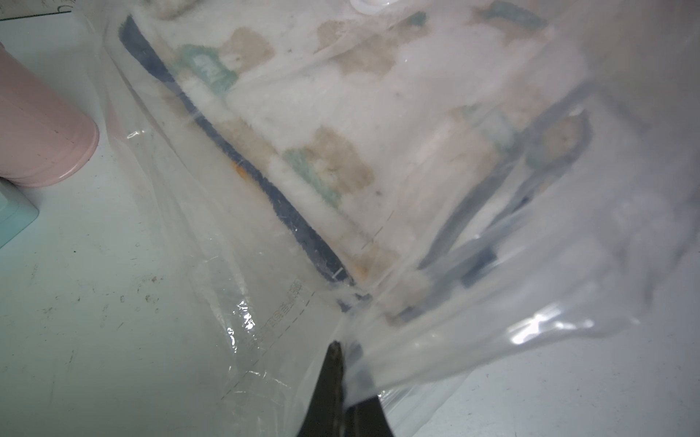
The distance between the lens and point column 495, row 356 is 19.3 cm.
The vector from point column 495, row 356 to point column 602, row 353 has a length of 8.4 cm.
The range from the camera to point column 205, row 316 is 20.1 cm.
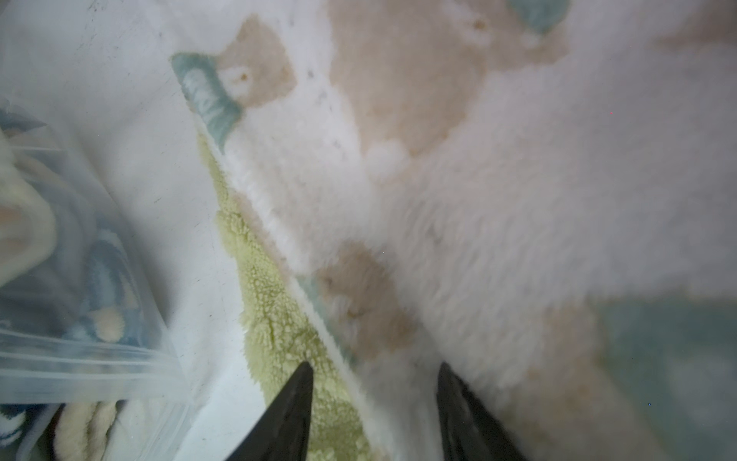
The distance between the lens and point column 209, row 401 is 18.4 cm.
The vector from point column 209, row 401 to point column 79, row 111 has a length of 26.7 cm.
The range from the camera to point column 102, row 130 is 22.4 cm.
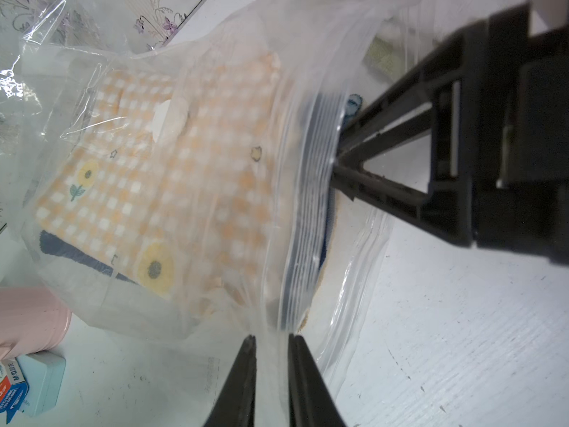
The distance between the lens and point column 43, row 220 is 28.7 cm.
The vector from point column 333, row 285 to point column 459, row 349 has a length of 11.7 cm.
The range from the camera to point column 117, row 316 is 33.0 cm.
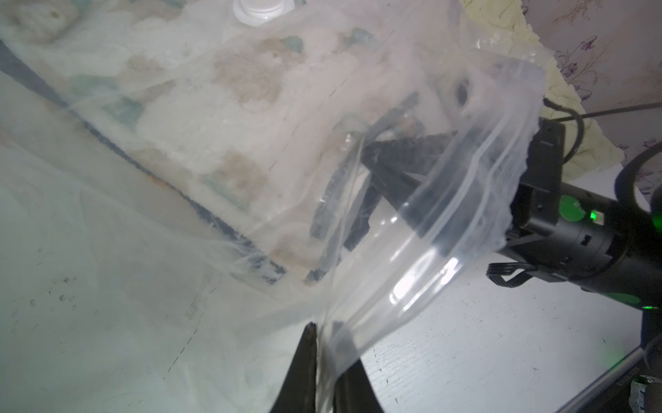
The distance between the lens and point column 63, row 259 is 21.9 cm.
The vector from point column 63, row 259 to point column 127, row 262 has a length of 5.4 cm.
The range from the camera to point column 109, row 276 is 22.2 cm.
